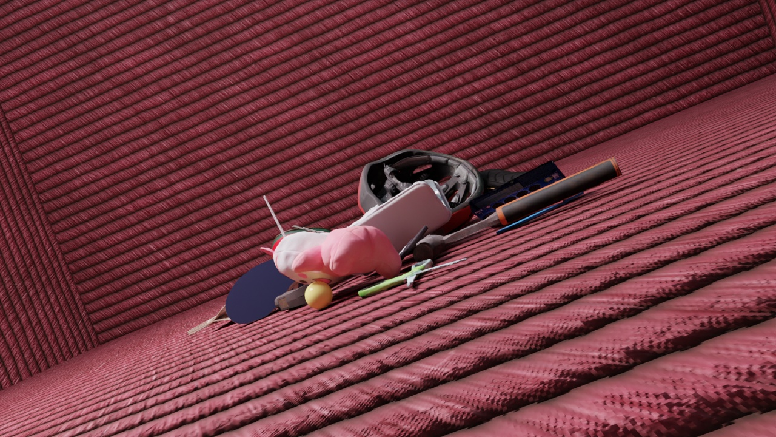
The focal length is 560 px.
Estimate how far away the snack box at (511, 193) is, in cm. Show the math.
Opposite edges: (472, 211), (558, 168)
Real size ≈ 15.7 cm
Apparent size = √((558 − 472)² + (211 − 168)²) = 96 px
Distance = focal length × real size ÷ apparent size = 560 × 15.7 ÷ 96 = 91.6 cm
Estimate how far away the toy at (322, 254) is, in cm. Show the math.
Opposite edges: (274, 263), (397, 251)
Real size ≈ 18.9 cm
Apparent size = √((397 − 274)² + (263 − 251)²) = 124 px
Distance = focal length × real size ÷ apparent size = 560 × 18.9 ÷ 124 = 85.4 cm
